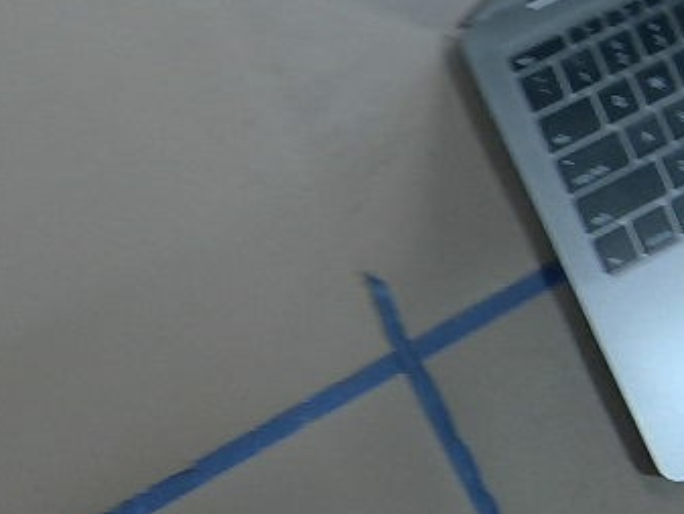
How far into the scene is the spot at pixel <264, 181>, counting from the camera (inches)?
15.3 inches from the camera.
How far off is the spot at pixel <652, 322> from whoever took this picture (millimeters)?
I'd say 414 millimeters.
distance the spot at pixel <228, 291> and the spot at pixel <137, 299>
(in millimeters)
Looks like 37 millimeters.
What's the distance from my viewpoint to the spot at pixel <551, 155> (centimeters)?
Depth: 40.7 centimeters.
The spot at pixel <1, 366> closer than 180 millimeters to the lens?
No.
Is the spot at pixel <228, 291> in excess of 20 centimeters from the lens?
Yes.
